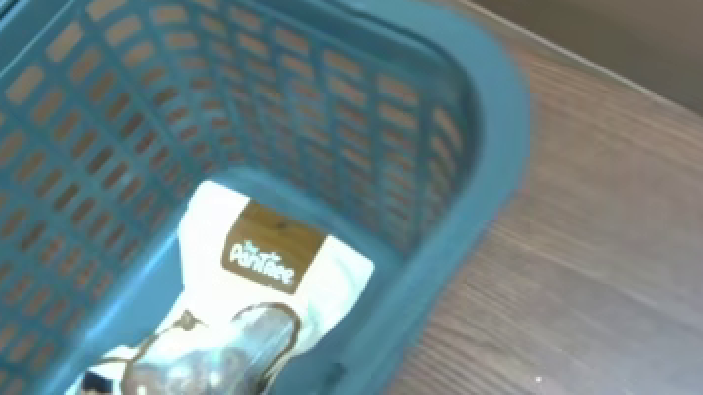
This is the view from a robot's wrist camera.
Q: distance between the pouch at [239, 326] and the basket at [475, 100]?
28.4 cm
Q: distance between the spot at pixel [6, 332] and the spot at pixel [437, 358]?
32.4 cm
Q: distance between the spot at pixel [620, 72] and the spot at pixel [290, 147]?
32.1 cm
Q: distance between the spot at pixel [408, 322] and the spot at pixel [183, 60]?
28.7 cm
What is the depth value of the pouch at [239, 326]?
47.9 cm
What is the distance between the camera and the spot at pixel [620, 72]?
60.5 cm
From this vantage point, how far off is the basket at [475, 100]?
26.8 cm
